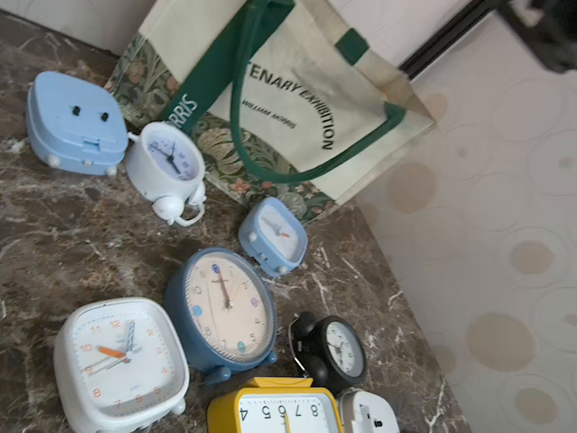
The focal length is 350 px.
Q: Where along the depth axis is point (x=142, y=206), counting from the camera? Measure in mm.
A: Around 372 mm.
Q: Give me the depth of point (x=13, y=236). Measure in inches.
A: About 9.9 in from the camera.
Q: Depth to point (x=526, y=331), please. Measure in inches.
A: Its depth is about 28.1 in.
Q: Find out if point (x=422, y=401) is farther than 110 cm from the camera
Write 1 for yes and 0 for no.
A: 0
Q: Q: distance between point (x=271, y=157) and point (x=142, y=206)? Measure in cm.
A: Best guess: 18.4 cm.
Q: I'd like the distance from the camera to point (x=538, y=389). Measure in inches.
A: Roughly 27.3 in.
